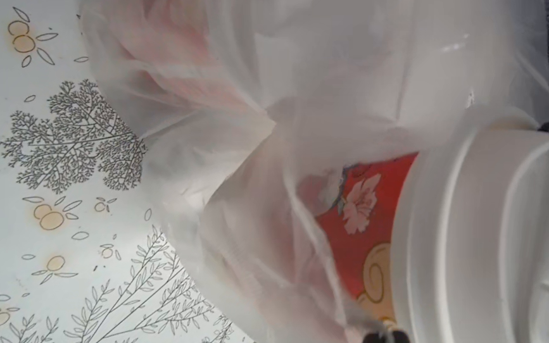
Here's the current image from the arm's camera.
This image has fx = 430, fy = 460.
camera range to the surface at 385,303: 0.118m
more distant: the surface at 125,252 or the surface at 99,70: the surface at 125,252
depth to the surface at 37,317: 0.301m
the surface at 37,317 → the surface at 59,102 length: 0.117m
